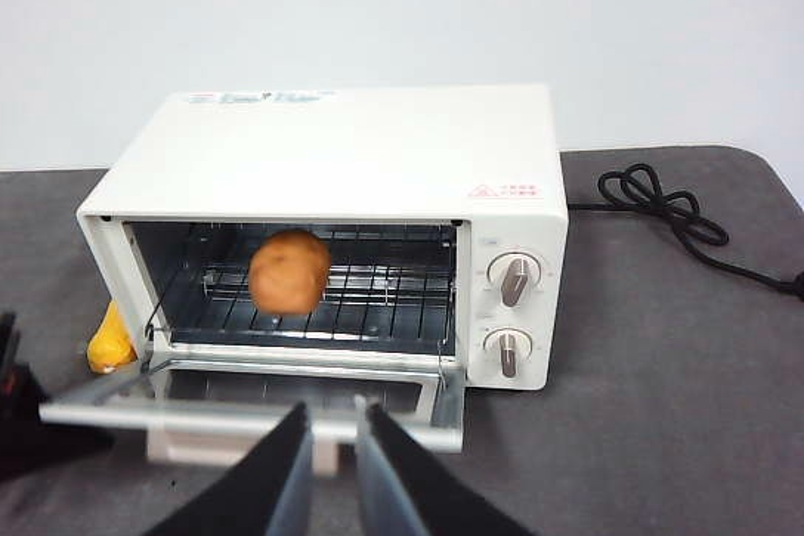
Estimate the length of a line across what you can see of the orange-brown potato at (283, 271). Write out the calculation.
Actual size ≈ 6.3 cm
Opposite edges: (250, 271), (328, 271)
Size in the image = 328 - 250 = 78 px
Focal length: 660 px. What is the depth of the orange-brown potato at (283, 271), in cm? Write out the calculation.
Distance from the camera = focal length * actual size / size in the image = 660 * 6.3 / 78 = 53.3 cm
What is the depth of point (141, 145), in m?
0.579
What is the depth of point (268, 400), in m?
0.608
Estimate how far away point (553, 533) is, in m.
0.493
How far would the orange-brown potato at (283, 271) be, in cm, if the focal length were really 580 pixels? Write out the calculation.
Distance from the camera = focal length * actual size / size in the image = 580 * 6.3 / 78 = 46.8 cm
